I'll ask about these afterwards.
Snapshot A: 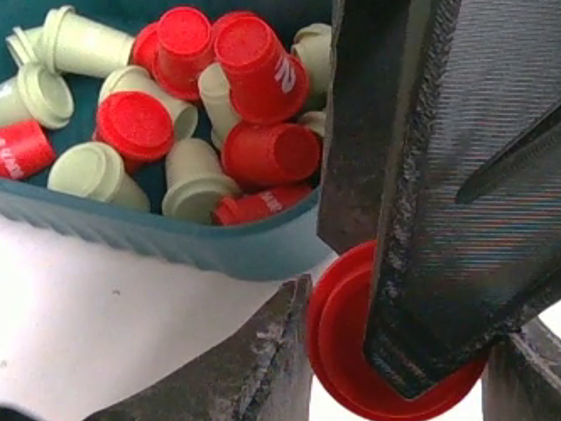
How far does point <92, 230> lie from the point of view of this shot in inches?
I'd say 12.2 in.

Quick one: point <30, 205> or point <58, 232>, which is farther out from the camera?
It's point <58, 232>.

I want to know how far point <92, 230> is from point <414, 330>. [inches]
Close to 9.3 in.

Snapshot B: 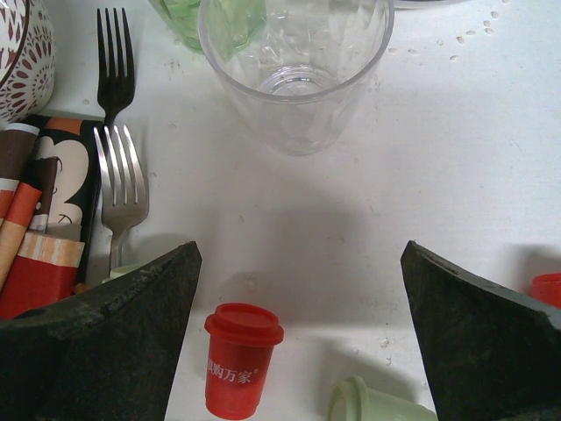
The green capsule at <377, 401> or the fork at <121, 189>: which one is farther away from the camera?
The fork, I'd say.

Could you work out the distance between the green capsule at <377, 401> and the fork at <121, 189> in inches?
Looks like 6.6 in.

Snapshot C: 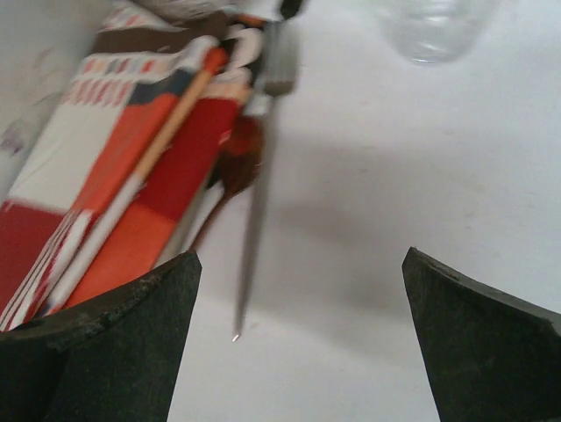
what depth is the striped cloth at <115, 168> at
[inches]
Maybe 9.2 in.

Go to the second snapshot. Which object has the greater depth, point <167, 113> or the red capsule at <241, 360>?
Point <167, 113>, by depth.

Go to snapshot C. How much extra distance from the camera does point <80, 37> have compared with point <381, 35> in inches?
Point <80, 37> sits 3.3 in further back.

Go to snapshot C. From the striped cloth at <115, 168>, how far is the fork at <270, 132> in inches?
The distance is about 4.3 in.

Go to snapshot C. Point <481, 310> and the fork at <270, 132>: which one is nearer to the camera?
Looks like point <481, 310>.

